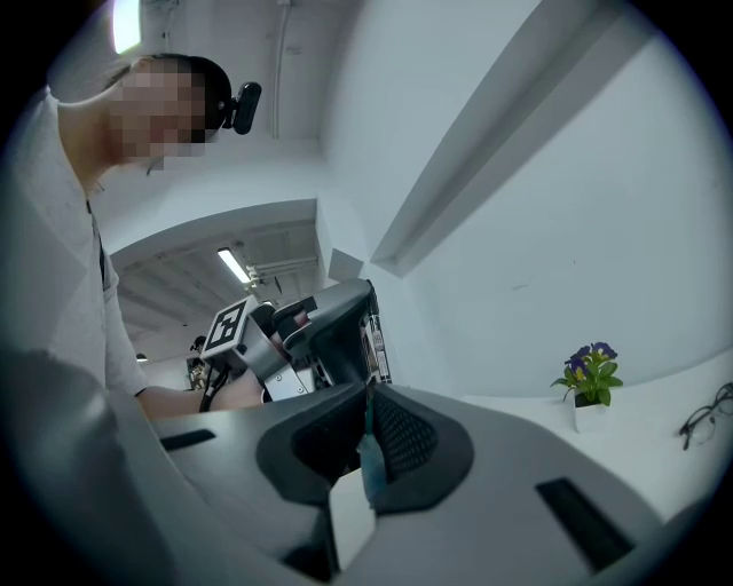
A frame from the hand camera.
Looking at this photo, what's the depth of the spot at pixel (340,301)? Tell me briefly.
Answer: The z-distance from the camera to the spot at pixel (340,301) is 16.7 cm.
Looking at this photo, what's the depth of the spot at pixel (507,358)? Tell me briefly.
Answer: The z-distance from the camera to the spot at pixel (507,358) is 48.5 cm.
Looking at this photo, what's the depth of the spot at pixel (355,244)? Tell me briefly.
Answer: The z-distance from the camera to the spot at pixel (355,244) is 102.5 cm.
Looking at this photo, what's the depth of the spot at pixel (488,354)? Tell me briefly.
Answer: The z-distance from the camera to the spot at pixel (488,354) is 56.2 cm.
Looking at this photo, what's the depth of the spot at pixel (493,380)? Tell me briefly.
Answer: The z-distance from the camera to the spot at pixel (493,380) is 54.9 cm.
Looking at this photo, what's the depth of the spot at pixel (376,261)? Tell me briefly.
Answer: The z-distance from the camera to the spot at pixel (376,261) is 101.9 cm.
